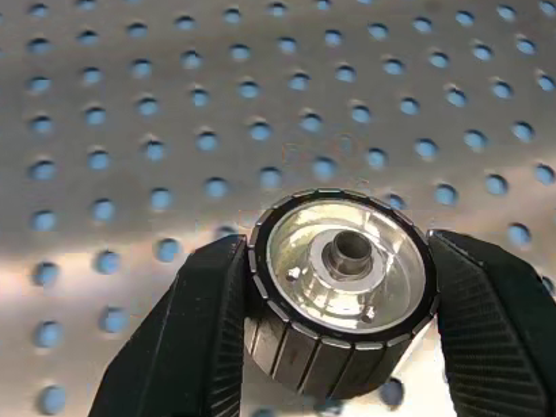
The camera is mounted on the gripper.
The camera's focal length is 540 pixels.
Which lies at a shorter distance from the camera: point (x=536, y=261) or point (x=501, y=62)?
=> Point (x=536, y=261)
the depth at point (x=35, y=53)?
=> 0.178 m
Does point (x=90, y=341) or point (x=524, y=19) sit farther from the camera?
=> Point (x=524, y=19)
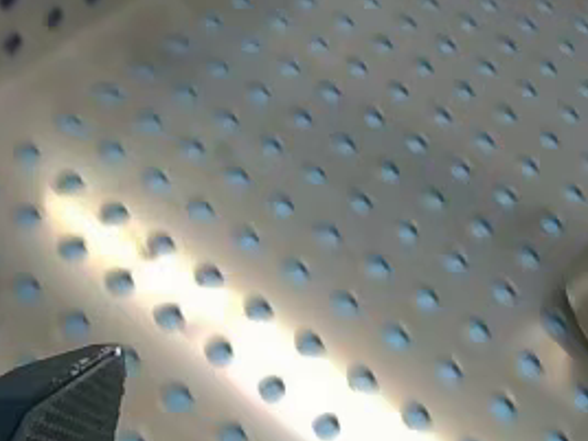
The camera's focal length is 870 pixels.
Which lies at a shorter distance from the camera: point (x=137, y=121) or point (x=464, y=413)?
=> Point (x=464, y=413)
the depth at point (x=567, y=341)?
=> 0.240 m
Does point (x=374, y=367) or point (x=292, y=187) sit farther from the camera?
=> Point (x=292, y=187)
